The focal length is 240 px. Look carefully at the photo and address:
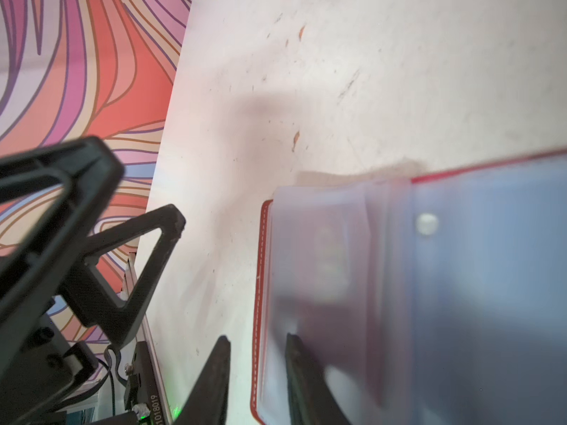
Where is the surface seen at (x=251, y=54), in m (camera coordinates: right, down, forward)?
(-0.027, -0.117, 0.186)

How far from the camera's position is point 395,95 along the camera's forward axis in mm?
97

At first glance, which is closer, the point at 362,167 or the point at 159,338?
the point at 362,167

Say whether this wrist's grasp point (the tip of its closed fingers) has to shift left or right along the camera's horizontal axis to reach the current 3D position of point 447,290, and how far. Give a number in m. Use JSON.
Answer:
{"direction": "right", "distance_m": 0.060}

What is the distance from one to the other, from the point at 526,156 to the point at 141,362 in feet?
1.076

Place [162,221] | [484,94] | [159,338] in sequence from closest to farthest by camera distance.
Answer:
[484,94] < [162,221] < [159,338]

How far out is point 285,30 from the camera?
0.513ft

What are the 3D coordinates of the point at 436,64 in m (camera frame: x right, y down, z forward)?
(0.051, -0.047, 0.088)

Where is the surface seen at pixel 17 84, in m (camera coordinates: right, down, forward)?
(-0.376, -0.170, 0.289)

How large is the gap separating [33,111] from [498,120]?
1.643 feet

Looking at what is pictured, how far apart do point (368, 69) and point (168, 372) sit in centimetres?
27.3

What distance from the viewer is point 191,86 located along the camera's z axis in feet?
0.952

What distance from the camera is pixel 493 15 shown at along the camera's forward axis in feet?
0.260

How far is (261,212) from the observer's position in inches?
5.48

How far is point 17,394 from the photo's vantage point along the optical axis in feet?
0.231

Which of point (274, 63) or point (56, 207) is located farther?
point (274, 63)

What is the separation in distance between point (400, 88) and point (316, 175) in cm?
4.6

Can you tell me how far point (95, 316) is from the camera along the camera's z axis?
121mm

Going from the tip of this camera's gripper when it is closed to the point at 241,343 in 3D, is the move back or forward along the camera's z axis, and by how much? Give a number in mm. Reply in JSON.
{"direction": "forward", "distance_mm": 50}

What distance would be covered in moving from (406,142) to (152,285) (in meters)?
0.141

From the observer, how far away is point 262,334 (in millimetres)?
119

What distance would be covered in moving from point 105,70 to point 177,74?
0.117 m

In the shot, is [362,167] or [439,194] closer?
[439,194]

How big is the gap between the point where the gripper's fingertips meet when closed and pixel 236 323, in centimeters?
6.1

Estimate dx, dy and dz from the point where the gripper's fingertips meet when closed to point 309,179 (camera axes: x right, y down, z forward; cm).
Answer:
(2.5, -6.5, 2.9)

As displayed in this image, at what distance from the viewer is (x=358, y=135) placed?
106 mm

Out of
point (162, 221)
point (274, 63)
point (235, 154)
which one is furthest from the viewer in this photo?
point (235, 154)
